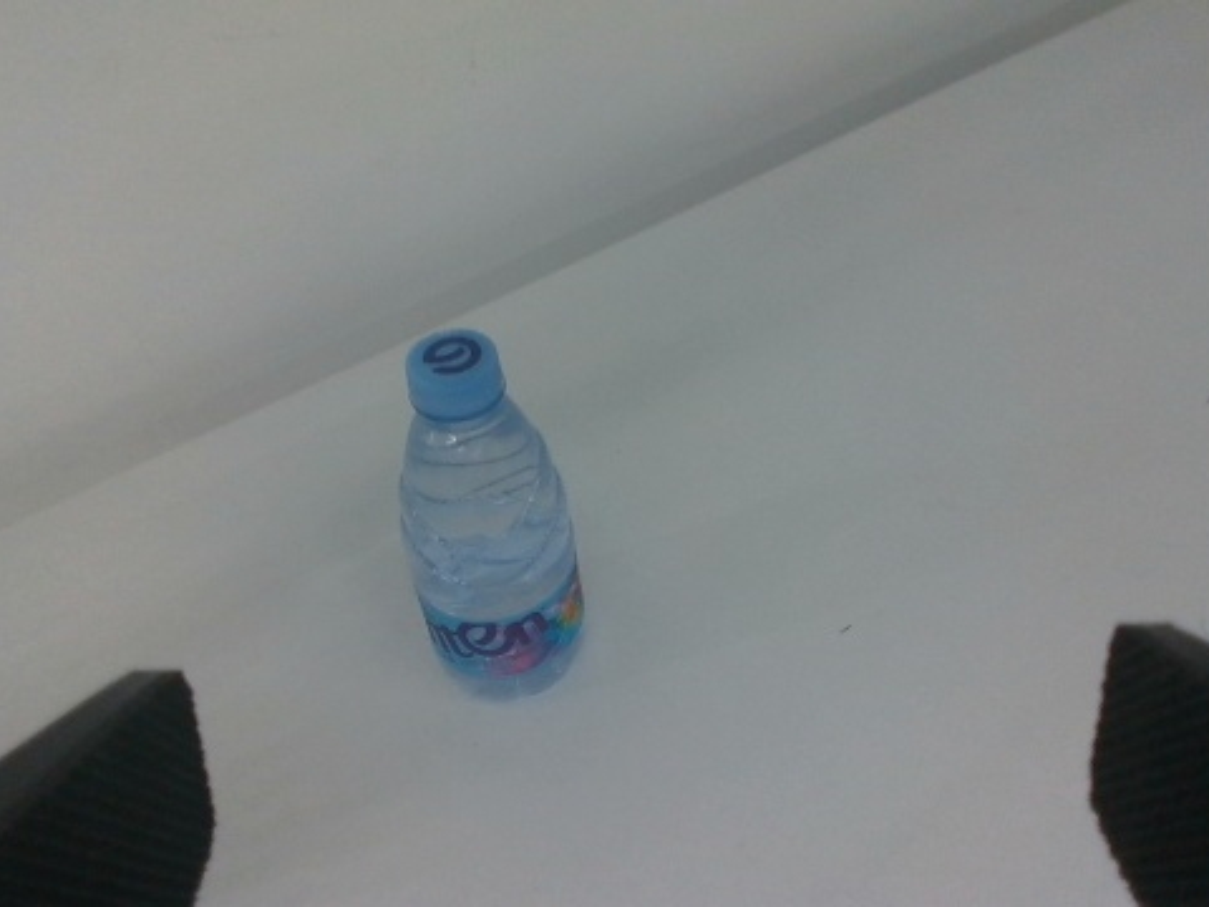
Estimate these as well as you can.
* **true width of the bottle:** 0.060 metres
* **the bottle depth (from camera):** 0.407 metres
